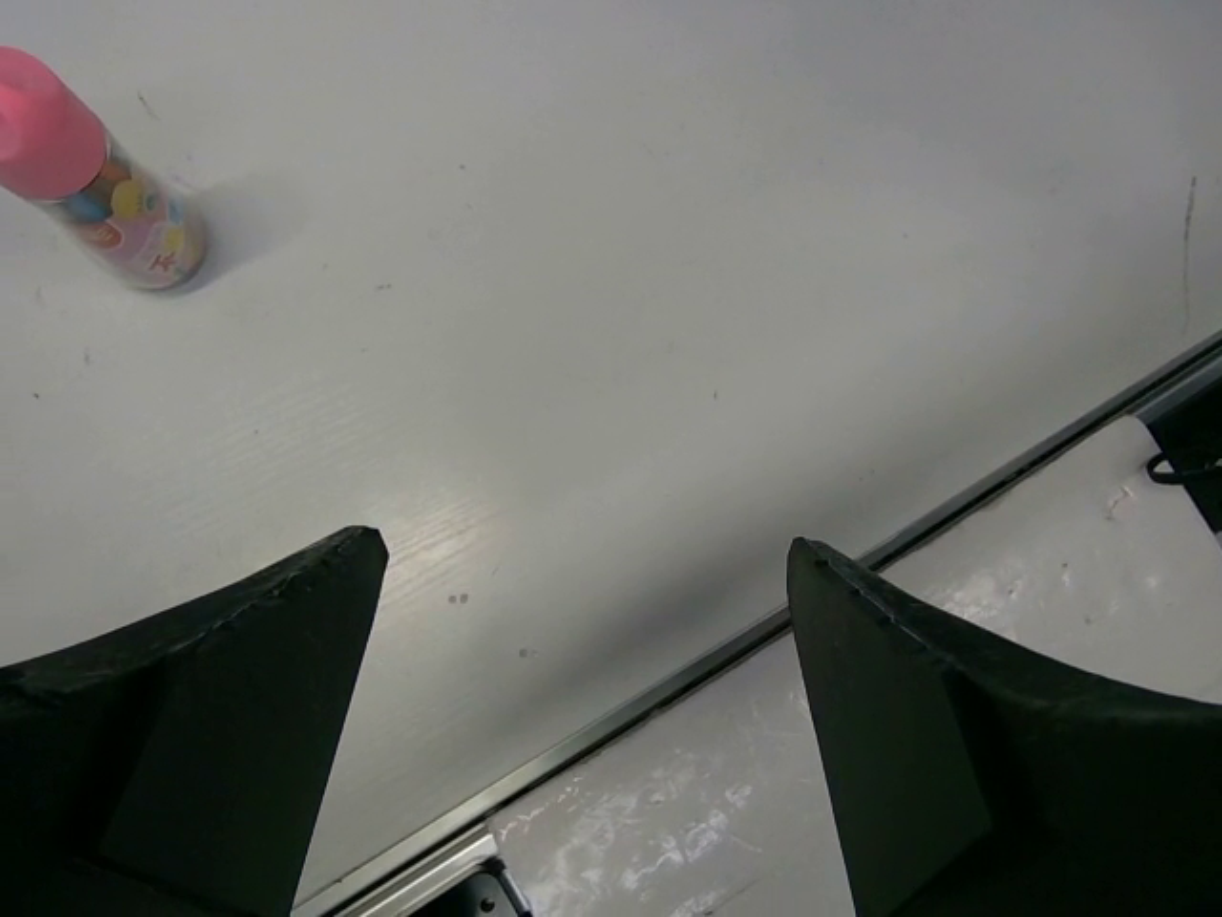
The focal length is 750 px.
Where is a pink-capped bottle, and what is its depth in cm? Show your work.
Location: (62, 161)
Edge pixels: (48, 211), (114, 143)
Span in the image = sqrt((114 - 48)^2 + (211 - 143)^2) = 95 px
Real span: about 3.6 cm
Distance from the camera = focal length * real span / span in the image = 750 * 3.6 / 95 = 28.4 cm
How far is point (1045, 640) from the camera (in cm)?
39.0
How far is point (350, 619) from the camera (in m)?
0.134
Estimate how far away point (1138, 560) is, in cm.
40.3
